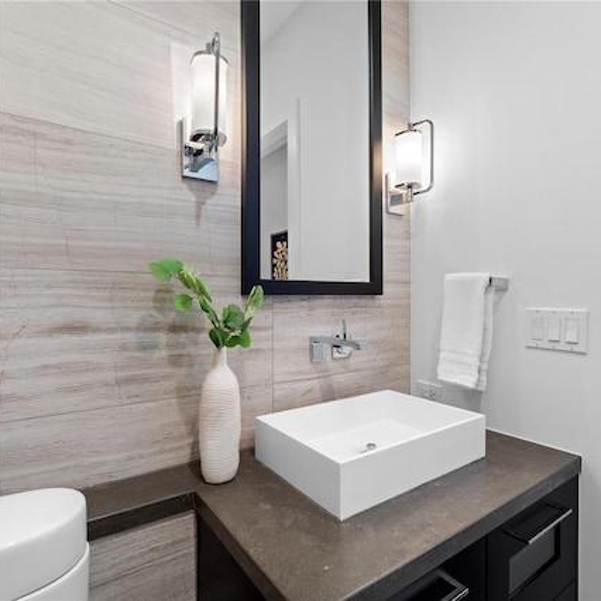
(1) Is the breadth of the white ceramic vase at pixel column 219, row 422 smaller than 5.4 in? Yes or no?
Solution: Yes
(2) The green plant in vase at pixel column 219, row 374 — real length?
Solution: 17.0 in
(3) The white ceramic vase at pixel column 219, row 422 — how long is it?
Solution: 10.6 in
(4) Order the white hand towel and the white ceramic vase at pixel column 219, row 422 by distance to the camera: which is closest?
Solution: The white ceramic vase
